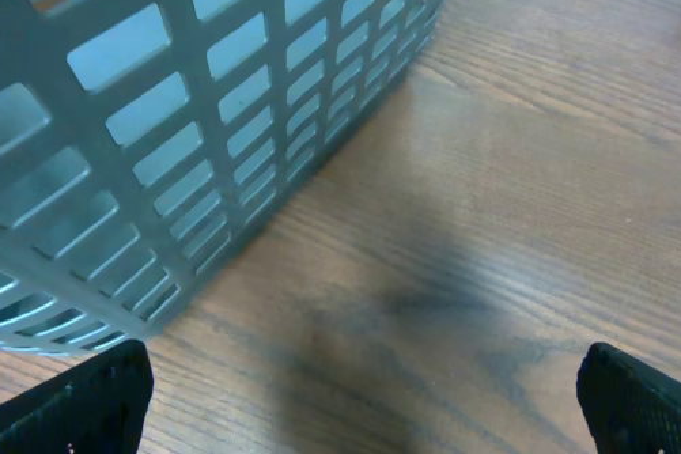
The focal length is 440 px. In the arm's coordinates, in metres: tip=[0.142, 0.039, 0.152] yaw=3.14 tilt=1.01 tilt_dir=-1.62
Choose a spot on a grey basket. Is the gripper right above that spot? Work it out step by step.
Grey basket: pixel (76, 256)
Going straight down, the gripper lands at: (338, 432)
Offset right in the picture ≈ -0.088 m
Offset up in the picture ≈ 0.039 m
Picture right, in the arm's axes = (cos(yaw), sin(yaw)) = (cos(3.14), sin(3.14)) = (-1.000, 0.002)
Picture up, in the arm's axes = (-sin(yaw), cos(yaw)) = (-0.002, -1.000)
Move = offset right * picture right + offset up * picture up = -0.088 * (-1.000, 0.002) + 0.039 * (-0.002, -1.000) = (0.088, -0.039) m
New position = tip + move = (0.142, 0.039) + (0.088, -0.039) = (0.230, 0.000) m
Distance to move = sqrt(0.088^2 + (-0.039)^2) = 0.096 m
Lined up (within 0.02 m)? 0.096 >= 0.02, so no
